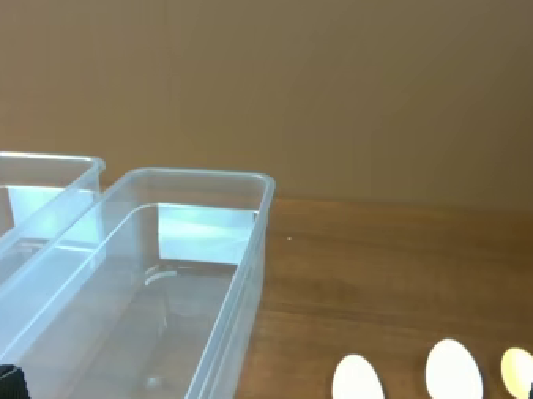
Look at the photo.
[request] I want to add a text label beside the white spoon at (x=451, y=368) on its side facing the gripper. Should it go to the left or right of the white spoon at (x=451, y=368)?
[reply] left
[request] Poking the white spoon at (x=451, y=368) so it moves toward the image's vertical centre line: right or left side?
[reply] right
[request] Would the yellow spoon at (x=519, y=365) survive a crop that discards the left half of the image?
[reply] yes
